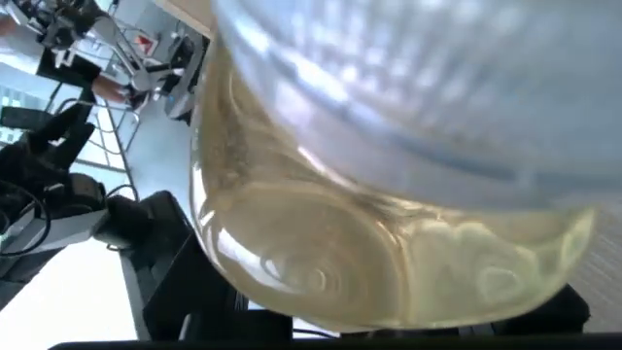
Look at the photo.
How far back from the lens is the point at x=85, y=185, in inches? 19.7 inches
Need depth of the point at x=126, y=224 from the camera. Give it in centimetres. 55.2 centimetres
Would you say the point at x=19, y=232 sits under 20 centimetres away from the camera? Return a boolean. False
